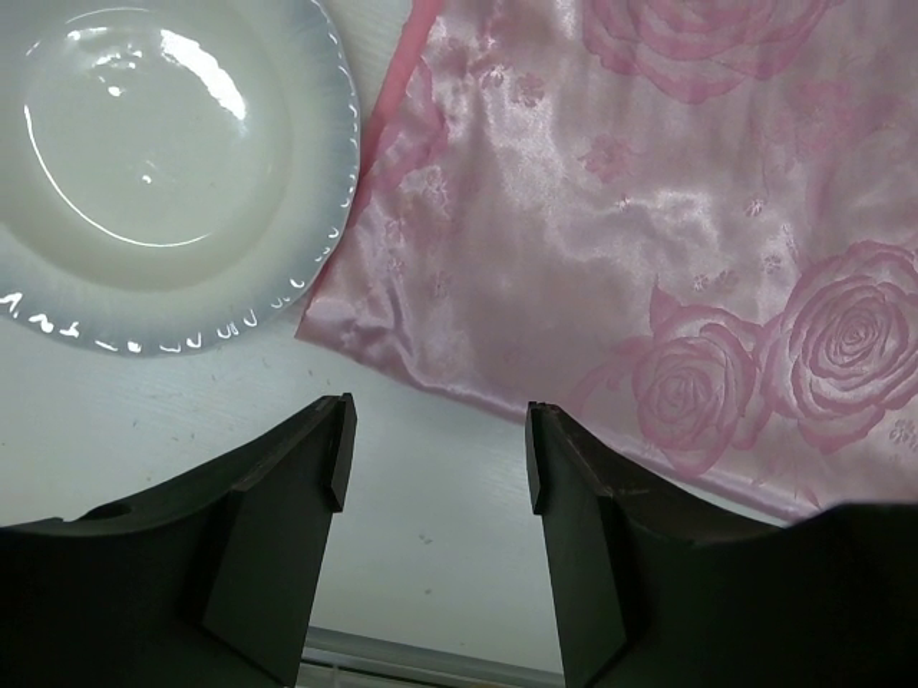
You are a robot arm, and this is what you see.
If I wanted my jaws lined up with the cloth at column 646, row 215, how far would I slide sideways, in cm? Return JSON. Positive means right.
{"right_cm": 11.0}
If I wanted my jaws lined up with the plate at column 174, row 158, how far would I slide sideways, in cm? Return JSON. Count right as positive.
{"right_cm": -14.0}
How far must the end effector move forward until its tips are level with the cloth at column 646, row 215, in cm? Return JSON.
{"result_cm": 17.8}
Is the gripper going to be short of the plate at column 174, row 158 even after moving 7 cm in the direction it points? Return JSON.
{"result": true}
